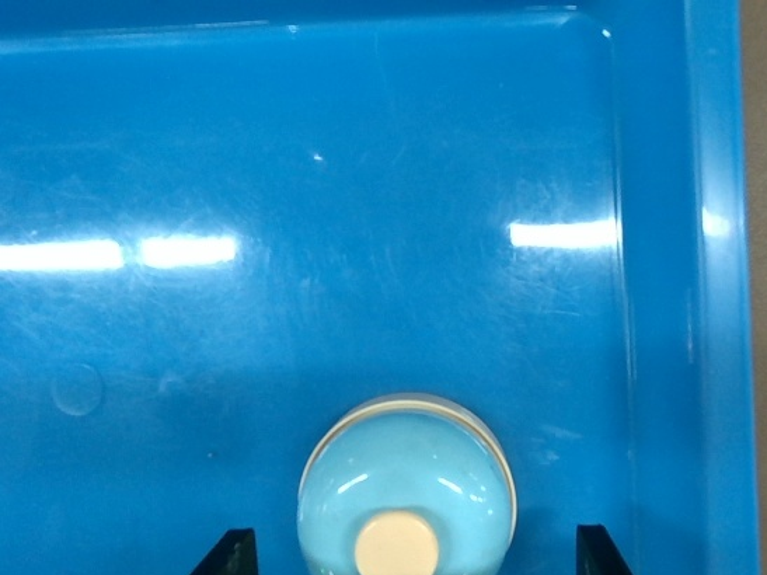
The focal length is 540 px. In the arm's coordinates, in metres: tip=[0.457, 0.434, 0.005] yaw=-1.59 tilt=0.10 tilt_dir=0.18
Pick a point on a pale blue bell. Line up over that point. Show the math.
Pale blue bell: pixel (407, 512)
Where the gripper would land: (416, 536)
Error right in the image ≈ 0.001 m
Error up in the image ≈ 0.019 m
Image right, in the arm's axes = (cos(yaw), sin(yaw)) = (cos(-1.59), sin(-1.59)) = (-0.019, -1.000)
Image up, in the arm's axes = (-sin(yaw), cos(yaw)) = (1.000, -0.019)
Move = error right * image right + error up * image up = 0.001 * (-0.019, -1.000) + 0.019 * (1.000, -0.019) = (0.019, -0.001) m
Target = tip + move = (0.457, 0.434) + (0.019, -0.001) = (0.476, 0.433) m
Distance to move = sqrt(0.019^2 + (-0.001)^2) = 0.019 m
Lined up before the move (within 0.02 m)? 0.019 < 0.02, so yes
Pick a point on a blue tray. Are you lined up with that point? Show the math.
Blue tray: pixel (421, 211)
Where the gripper would land: (416, 536)
Error right in the image ≈ 0.002 m
Error up in the image ≈ 0.099 m
Image right, in the arm's axes = (cos(yaw), sin(yaw)) = (cos(-1.59), sin(-1.59)) = (-0.019, -1.000)
Image up, in the arm's axes = (-sin(yaw), cos(yaw)) = (1.000, -0.019)
Move = error right * image right + error up * image up = 0.002 * (-0.019, -1.000) + 0.099 * (1.000, -0.019) = (0.099, -0.004) m
Target = tip + move = (0.457, 0.434) + (0.099, -0.004) = (0.556, 0.430) m
Distance to move = sqrt(0.099^2 + (-0.004)^2) = 0.099 m
Lined up (within 0.02 m)? 0.099 >= 0.02, so no
